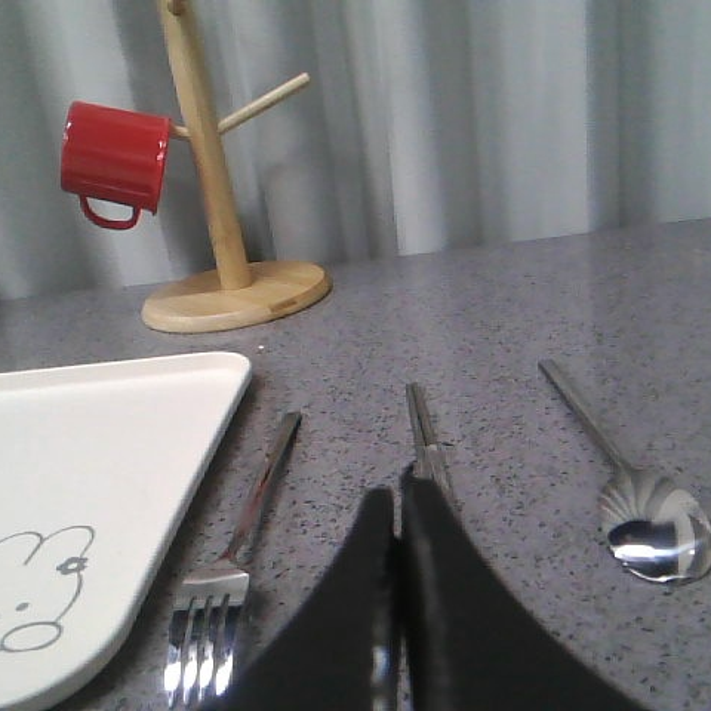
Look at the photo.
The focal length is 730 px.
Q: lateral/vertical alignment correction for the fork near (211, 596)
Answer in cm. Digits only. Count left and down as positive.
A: 6.3, 9.5
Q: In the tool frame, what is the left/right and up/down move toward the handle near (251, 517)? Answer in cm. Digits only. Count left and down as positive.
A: 6.1, 10.4
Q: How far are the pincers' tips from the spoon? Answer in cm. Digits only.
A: 17.1
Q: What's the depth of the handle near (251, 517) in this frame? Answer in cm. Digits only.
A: 30.2
